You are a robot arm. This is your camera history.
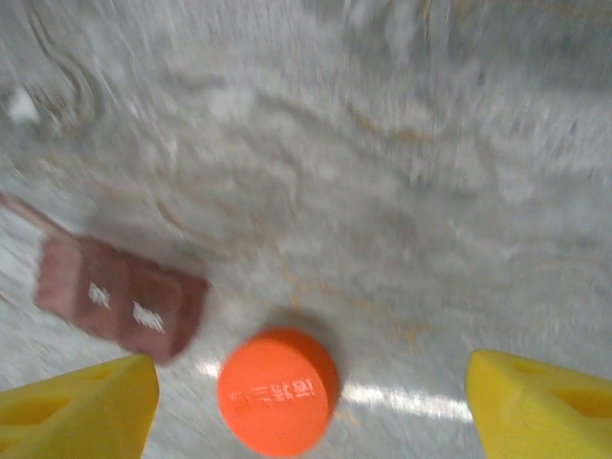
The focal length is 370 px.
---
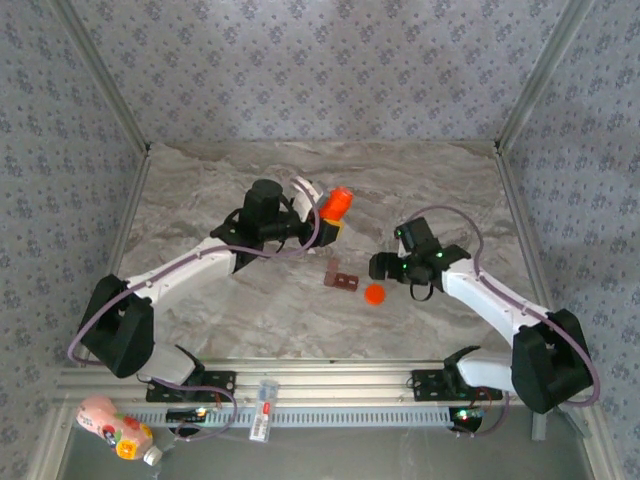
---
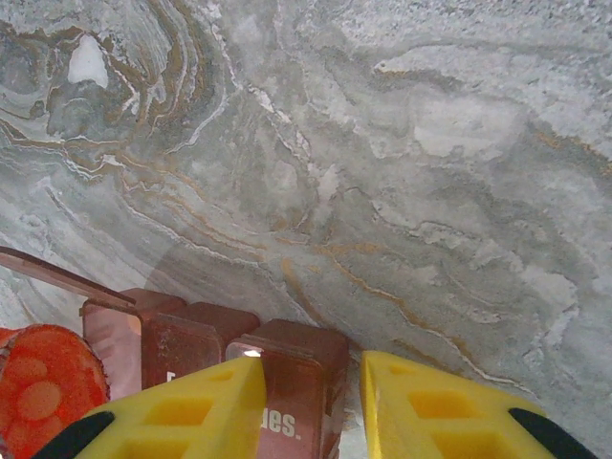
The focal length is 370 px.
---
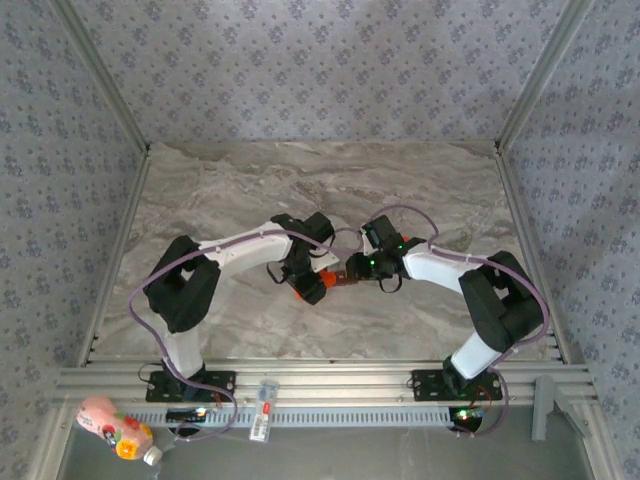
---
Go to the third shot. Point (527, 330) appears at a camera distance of 9 cm.
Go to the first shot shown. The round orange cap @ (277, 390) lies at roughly 15 cm from the camera.
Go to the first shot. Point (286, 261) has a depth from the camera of 17 cm.
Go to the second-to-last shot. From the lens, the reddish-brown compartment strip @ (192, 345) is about 10 cm away.
